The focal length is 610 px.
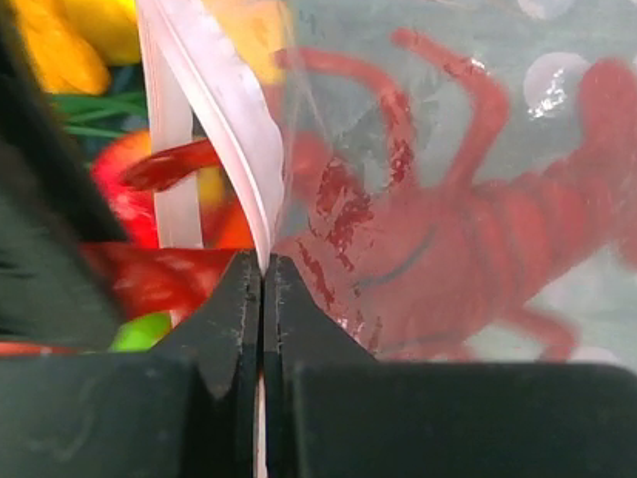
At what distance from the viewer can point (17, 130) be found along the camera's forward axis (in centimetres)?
14.9

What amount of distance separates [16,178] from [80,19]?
0.245 meters

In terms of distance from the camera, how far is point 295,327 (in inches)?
3.85

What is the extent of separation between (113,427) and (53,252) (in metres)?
0.112

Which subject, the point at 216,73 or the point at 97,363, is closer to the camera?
the point at 97,363

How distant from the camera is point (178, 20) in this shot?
0.469 ft

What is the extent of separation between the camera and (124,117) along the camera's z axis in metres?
0.355

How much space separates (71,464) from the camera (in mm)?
34

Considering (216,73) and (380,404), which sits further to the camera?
(216,73)

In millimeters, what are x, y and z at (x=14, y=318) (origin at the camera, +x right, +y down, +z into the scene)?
(-77, 20, 149)

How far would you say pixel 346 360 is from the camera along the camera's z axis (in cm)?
8.5

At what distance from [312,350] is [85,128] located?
306 mm

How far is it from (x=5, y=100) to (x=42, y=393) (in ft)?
0.437

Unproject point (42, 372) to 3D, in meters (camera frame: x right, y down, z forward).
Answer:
(-0.016, 0.008, 0.035)

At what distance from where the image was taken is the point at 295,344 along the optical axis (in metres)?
0.091

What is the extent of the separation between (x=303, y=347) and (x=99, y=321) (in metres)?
0.088

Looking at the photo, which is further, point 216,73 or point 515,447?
point 216,73

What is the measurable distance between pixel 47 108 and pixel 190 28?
0.045m

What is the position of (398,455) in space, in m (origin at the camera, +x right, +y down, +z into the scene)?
(0.004, 0.012, 0.035)

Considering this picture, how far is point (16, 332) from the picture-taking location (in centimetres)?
15.0

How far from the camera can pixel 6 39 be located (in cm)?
13.7
